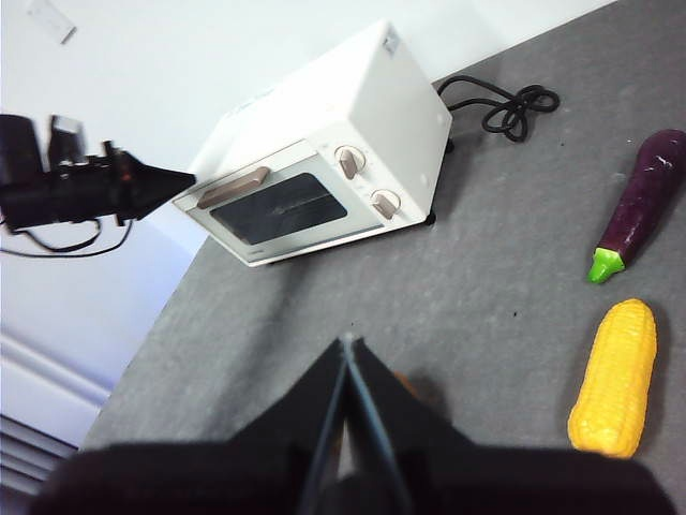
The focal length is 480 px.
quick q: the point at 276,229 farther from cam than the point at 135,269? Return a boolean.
false
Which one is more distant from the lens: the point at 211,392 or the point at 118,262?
Probably the point at 118,262.
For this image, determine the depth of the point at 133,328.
Somewhere near 152.7 centimetres.
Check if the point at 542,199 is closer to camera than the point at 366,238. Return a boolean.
true
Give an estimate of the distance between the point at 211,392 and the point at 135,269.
approx 95.8 centimetres
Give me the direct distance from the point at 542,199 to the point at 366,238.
Roughly 25.6 centimetres in a straight line.
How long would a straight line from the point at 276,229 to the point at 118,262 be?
Just about 99.1 centimetres.
